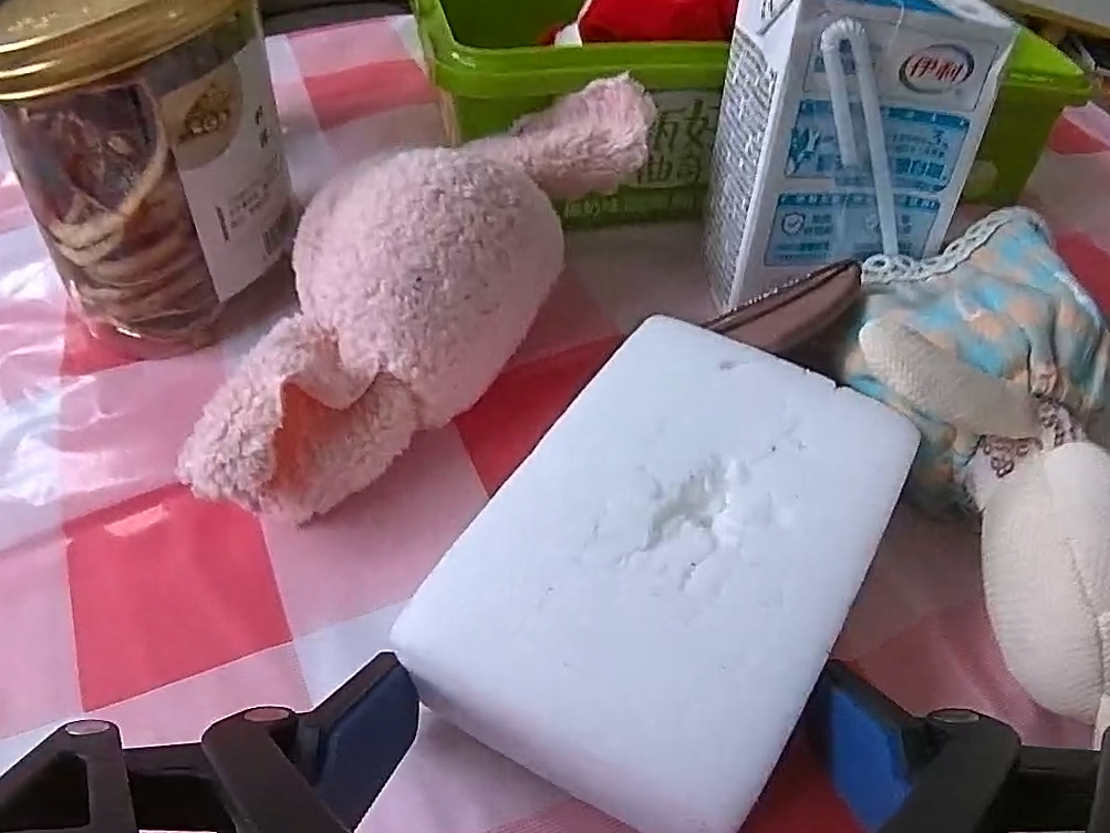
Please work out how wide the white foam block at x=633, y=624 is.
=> 6.5 centimetres
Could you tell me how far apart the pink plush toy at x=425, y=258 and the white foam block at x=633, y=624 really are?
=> They're about 9.4 centimetres apart.
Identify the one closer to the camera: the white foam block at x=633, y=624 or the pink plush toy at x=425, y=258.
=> The white foam block sits closer.
